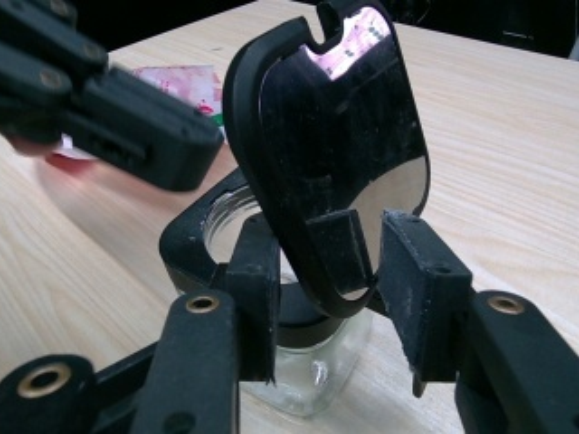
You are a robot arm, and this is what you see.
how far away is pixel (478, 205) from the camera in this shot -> Looks like 0.271 m.
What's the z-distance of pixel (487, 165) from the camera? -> Pixel (487, 165) sits about 0.304 m away.
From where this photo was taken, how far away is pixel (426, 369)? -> 0.075 m, roughly.
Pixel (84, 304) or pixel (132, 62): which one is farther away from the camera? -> Pixel (132, 62).
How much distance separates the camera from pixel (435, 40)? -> It's roughly 0.495 m from the lens.
